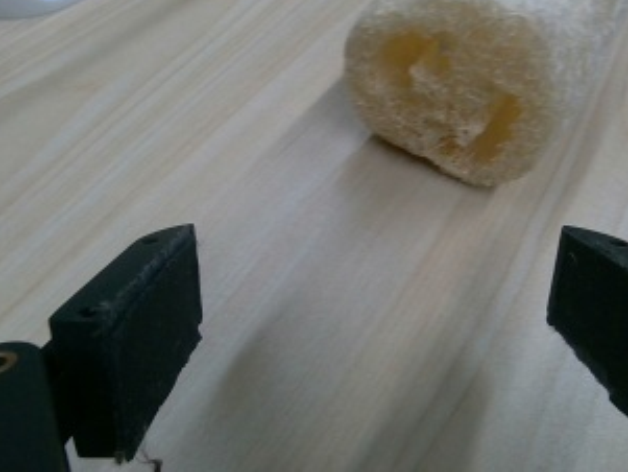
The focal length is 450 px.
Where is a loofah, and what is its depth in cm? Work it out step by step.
Position in the image: (482, 65)
Edges: (375, 2), (575, 91)
Size in pixels = sqrt((575 - 375)^2 + (91 - 2)^2) = 219 px
Physical size ≈ 5.4 cm
Distance from the camera = focal length * physical size / size in pixels = 450 * 5.4 / 219 = 11.1 cm
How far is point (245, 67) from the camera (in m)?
0.174
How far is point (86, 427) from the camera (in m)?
0.065
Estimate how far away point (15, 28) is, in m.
0.182
